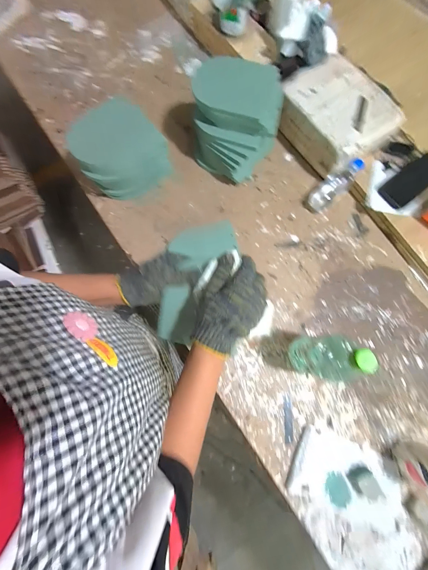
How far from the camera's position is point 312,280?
22.22 inches

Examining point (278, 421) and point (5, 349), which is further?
point (278, 421)

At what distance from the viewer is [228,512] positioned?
1.21 metres

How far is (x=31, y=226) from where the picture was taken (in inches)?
54.24

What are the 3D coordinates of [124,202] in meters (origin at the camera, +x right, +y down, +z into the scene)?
(-0.233, -0.216, 0.614)

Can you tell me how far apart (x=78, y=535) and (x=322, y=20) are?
0.96m

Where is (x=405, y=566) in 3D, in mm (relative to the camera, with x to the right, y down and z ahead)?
(370, 545, 453)

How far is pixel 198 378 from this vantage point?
33.8 centimetres

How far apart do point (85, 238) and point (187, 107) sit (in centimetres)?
114.0

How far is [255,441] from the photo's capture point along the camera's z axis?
1.586ft

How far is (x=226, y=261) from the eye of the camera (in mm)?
346

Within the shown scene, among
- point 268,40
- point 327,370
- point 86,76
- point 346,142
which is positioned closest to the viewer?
point 327,370

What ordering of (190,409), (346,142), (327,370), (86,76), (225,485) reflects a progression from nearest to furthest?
1. (190,409)
2. (327,370)
3. (346,142)
4. (86,76)
5. (225,485)

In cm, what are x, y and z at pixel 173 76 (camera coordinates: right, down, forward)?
(-12.1, -63.4, 71.0)

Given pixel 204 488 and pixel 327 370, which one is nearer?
pixel 327 370

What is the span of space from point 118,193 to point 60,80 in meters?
0.49

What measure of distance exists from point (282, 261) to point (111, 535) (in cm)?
53.0

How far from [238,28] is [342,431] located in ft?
3.35

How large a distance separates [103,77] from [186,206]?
528mm

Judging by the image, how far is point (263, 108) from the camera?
629 mm

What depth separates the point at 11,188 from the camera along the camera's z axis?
52.93 inches

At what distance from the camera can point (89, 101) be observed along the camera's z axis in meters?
0.69

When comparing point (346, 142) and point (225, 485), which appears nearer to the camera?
point (346, 142)
